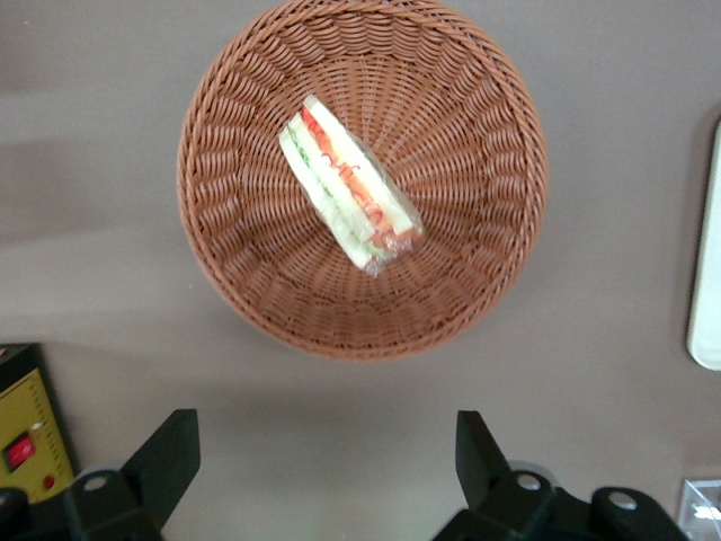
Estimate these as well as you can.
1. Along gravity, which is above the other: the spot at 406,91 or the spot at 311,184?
spot at 311,184
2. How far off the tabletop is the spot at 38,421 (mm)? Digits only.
33
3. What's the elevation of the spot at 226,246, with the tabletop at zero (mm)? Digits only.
38
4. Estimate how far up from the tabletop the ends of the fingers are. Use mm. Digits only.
265
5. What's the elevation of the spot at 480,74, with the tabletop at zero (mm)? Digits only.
48
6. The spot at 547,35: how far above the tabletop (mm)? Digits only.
0
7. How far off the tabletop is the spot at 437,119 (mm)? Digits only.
17
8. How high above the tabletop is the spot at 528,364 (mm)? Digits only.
0
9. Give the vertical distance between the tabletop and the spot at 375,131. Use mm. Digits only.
19
